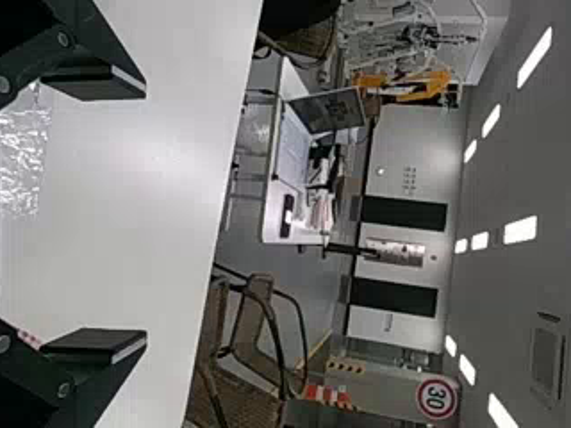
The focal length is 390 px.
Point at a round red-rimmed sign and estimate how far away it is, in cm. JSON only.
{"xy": [434, 395], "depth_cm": 438.3}
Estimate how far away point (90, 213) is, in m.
0.38
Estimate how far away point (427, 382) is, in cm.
441.3
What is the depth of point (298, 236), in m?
1.60
